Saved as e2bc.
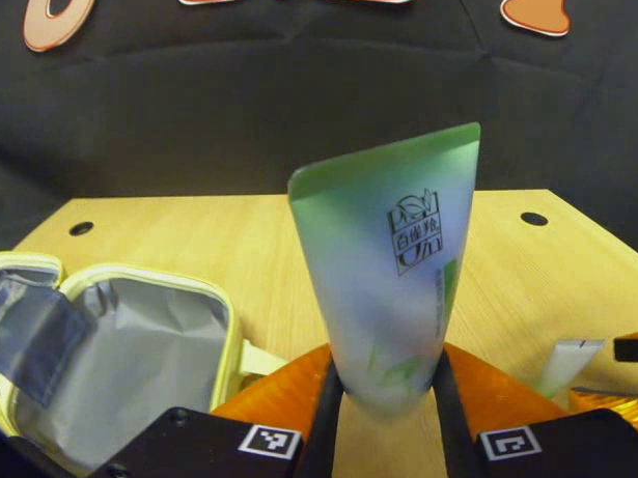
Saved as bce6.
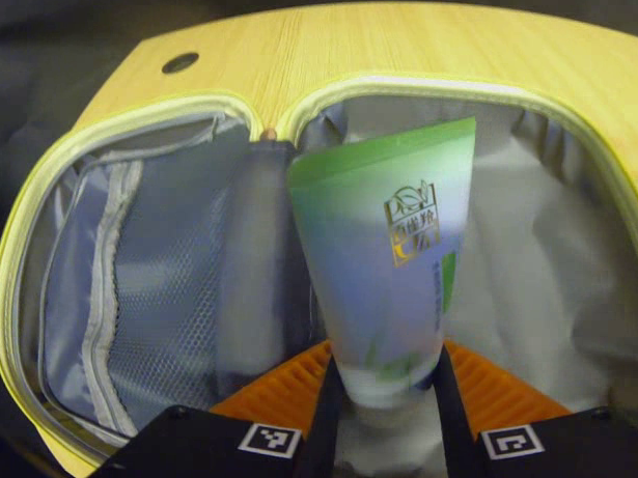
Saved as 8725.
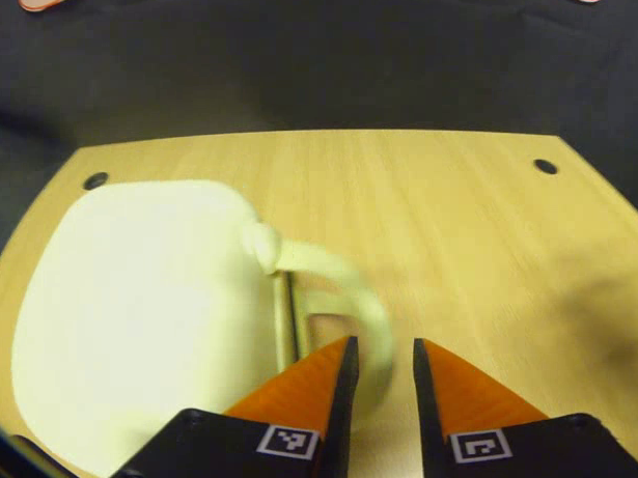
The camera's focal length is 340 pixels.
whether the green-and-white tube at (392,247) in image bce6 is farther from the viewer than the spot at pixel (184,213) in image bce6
no
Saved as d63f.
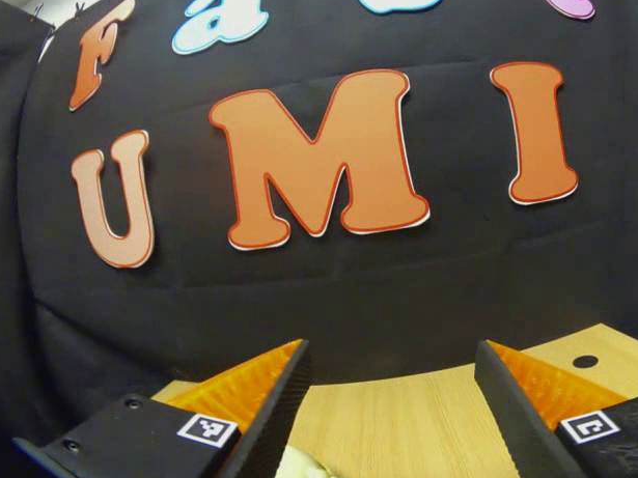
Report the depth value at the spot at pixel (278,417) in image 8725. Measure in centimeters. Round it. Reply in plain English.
Depth: 8 cm.
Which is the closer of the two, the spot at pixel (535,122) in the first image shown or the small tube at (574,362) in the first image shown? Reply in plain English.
Going with the small tube at (574,362) in the first image shown.
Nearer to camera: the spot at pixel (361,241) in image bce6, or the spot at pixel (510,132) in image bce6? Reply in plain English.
The spot at pixel (361,241) in image bce6, I think.
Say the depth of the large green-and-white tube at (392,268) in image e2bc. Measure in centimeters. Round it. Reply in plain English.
Approximately 8 cm.
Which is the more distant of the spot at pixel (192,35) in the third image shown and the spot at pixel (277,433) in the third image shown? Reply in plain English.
The spot at pixel (192,35) in the third image shown, by depth.
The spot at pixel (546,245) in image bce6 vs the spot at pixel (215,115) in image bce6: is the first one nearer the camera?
yes
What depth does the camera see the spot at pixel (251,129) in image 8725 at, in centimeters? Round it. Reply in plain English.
Depth: 58 cm.
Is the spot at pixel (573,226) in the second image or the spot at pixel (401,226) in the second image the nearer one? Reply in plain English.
The spot at pixel (401,226) in the second image is nearer the lens.
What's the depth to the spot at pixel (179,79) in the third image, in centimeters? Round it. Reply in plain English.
I'd estimate 47 cm.
